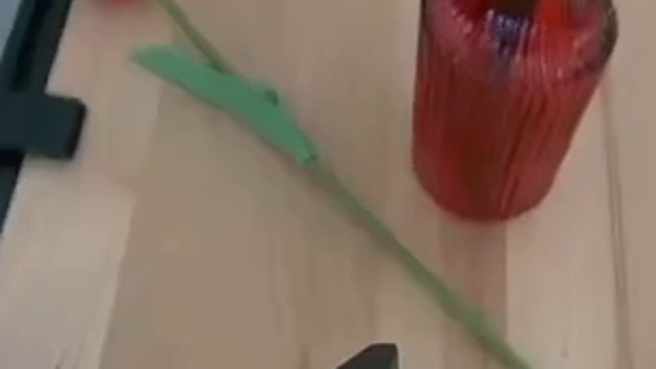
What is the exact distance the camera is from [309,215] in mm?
269

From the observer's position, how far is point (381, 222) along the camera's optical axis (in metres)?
0.27

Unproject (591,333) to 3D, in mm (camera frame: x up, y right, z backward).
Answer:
(-54, 96, -239)

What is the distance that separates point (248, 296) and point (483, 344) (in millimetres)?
85

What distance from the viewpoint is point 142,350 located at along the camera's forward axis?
249 millimetres

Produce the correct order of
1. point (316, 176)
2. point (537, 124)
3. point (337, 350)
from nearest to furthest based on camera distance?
1. point (537, 124)
2. point (337, 350)
3. point (316, 176)

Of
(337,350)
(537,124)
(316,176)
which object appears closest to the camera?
(537,124)

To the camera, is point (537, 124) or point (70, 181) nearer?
point (537, 124)

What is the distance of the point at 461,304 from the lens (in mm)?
245

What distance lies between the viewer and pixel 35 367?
0.25 meters

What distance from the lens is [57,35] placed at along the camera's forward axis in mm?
315

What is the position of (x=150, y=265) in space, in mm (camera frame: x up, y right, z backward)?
(-30, -61, -264)

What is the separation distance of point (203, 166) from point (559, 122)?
137 mm

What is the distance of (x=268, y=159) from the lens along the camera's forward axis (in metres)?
0.28

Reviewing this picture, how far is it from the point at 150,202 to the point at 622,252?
17.8cm

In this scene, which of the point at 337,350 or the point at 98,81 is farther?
the point at 98,81

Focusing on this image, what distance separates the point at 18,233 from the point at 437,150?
153 mm

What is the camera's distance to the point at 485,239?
0.26 m

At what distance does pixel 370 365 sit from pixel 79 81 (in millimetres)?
242

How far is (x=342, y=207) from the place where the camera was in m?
0.27

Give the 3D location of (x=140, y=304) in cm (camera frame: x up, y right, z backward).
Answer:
(-4.3, -6.4, -25.7)

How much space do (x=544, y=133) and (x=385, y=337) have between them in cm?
9.0

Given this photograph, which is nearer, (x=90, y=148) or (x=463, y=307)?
(x=463, y=307)
